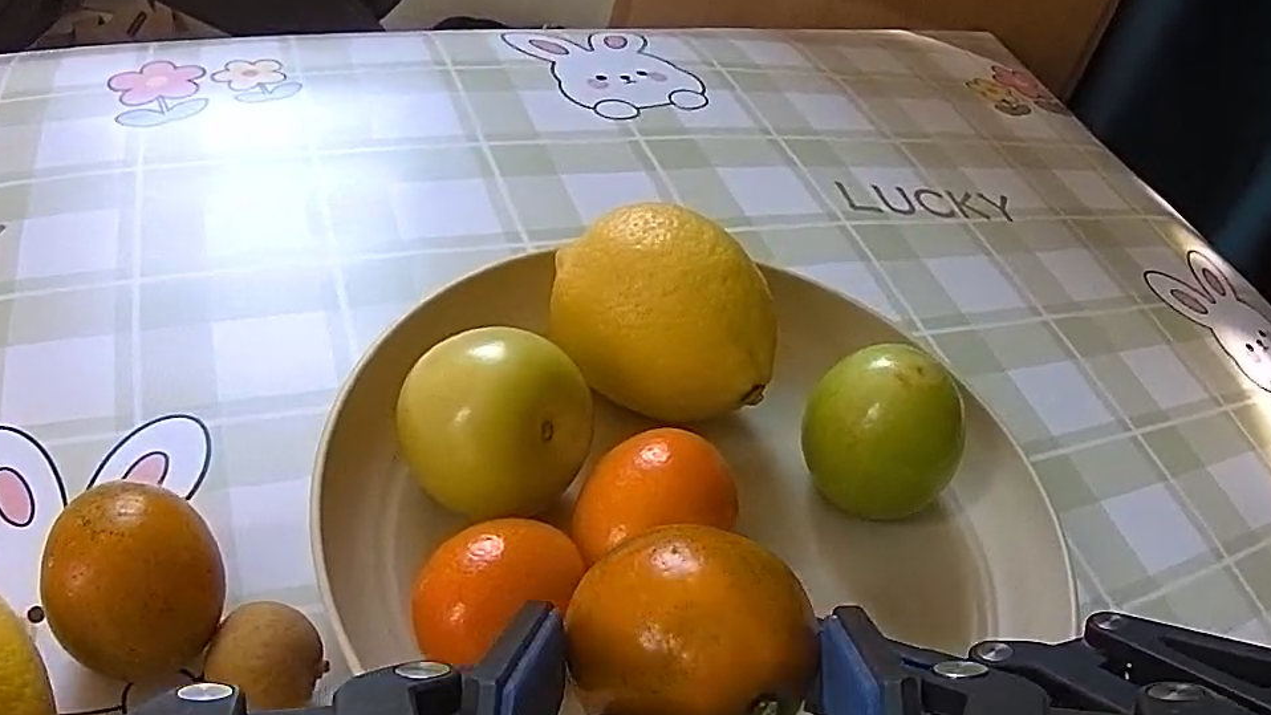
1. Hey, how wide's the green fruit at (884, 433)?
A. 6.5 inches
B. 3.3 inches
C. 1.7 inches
C. 1.7 inches
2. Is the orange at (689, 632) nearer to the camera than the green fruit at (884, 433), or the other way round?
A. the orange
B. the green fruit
A. the orange
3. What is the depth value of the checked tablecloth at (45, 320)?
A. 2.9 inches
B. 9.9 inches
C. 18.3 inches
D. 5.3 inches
B. 9.9 inches
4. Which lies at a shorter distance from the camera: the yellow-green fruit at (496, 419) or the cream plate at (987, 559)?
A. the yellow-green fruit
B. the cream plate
A. the yellow-green fruit
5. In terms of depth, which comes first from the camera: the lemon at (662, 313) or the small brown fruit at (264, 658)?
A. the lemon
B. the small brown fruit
B. the small brown fruit
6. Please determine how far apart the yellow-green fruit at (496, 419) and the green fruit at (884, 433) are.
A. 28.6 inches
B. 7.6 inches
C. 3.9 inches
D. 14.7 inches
C. 3.9 inches
